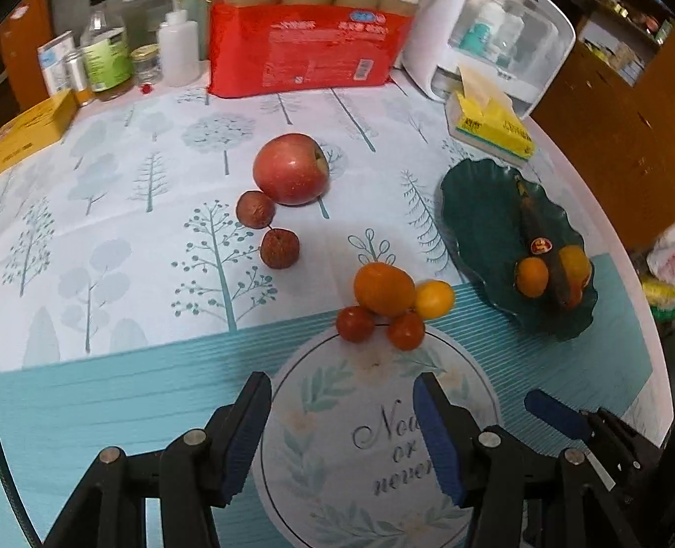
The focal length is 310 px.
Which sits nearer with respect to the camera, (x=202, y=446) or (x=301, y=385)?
(x=202, y=446)

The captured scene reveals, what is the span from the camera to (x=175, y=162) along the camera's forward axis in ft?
0.920

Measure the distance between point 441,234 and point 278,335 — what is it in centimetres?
18.7

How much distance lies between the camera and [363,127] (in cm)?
36.1

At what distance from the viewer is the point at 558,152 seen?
50.8 centimetres

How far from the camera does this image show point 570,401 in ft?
0.765

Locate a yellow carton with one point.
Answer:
(27,134)

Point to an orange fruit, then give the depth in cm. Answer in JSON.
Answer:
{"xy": [383, 288], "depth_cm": 20.7}

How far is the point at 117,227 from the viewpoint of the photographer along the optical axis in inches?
9.11

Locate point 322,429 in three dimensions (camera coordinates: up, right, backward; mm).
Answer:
(-106, -10, -189)

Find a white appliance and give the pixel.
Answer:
(489, 30)

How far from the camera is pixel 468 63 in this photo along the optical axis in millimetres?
358

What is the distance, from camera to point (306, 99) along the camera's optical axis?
1.236ft

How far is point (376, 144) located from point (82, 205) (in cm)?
34.4

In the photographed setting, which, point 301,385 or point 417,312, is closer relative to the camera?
point 301,385

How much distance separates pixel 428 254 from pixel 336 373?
0.143 m

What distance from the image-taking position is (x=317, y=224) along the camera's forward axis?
27.0cm

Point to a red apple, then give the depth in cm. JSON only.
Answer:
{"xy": [291, 169], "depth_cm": 22.9}

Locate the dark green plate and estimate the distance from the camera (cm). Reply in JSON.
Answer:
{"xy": [479, 224], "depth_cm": 31.0}

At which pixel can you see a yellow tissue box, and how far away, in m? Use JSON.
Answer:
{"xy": [489, 124], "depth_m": 0.364}

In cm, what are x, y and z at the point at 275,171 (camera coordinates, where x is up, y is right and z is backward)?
(8.1, -4.9, -22.9)

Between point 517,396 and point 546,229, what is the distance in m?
0.187
